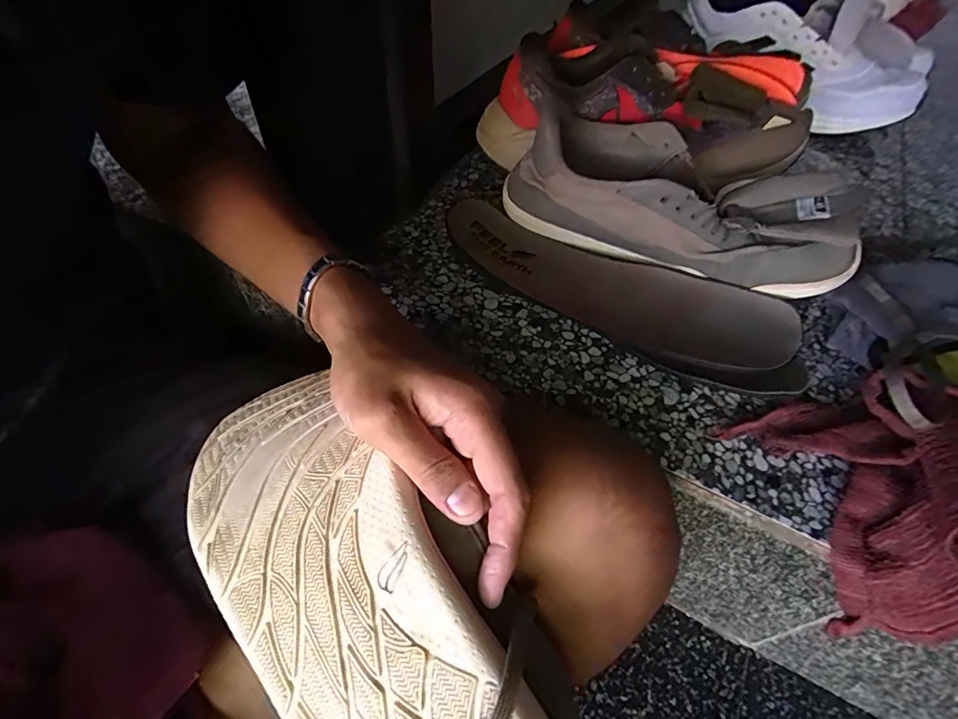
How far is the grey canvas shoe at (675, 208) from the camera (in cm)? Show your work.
Edges: (511, 169), (860, 261)
True size across the view ≈ 29.5 cm
Apparent size = sqrt((860 - 511)^2 + (261 - 169)^2) = 361 px
Focal length ≈ 480 px
Distance from the camera = focal length * true size / apparent size = 480 * 29.5 / 361 = 39.2 cm
